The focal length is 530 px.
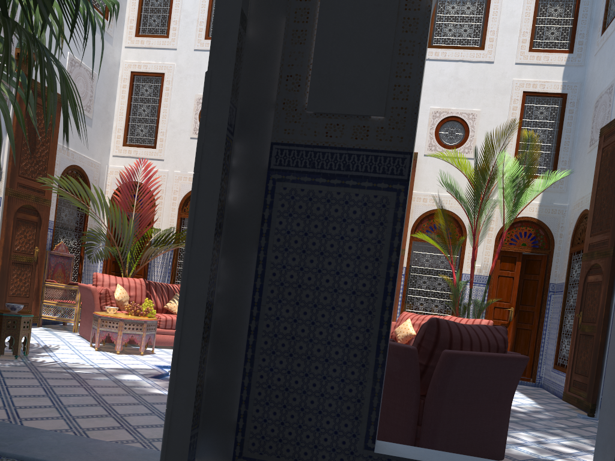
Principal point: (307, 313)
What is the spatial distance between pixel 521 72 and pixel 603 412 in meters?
5.58

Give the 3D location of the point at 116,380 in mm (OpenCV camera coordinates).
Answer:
(-1247, 435, 3429)

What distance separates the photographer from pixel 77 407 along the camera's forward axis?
2658mm

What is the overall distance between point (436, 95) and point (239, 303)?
5.32 m

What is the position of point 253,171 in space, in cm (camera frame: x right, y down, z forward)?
(-18, -48, 179)

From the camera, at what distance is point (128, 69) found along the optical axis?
269 inches

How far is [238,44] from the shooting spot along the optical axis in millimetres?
1721

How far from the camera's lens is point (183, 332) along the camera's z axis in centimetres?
152

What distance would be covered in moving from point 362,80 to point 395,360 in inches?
45.6

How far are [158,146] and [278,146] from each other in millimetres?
5570

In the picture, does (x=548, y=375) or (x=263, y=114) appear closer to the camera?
(x=263, y=114)

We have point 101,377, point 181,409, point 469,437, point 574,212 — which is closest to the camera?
point 181,409

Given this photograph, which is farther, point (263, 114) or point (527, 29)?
point (527, 29)

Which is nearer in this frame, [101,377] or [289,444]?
[289,444]

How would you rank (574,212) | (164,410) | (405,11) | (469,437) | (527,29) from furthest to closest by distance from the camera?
(527,29) > (574,212) > (164,410) > (469,437) > (405,11)

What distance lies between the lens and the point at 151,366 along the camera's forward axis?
4.14 m

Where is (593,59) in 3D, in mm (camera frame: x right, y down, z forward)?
(3080, -2746, 5674)

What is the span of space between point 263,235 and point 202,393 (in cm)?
58

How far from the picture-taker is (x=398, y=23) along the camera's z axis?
168 centimetres

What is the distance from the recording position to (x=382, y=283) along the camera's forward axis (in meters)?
1.70

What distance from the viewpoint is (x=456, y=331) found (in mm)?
2343

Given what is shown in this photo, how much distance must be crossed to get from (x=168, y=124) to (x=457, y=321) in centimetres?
446

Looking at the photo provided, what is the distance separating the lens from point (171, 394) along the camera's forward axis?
152 centimetres
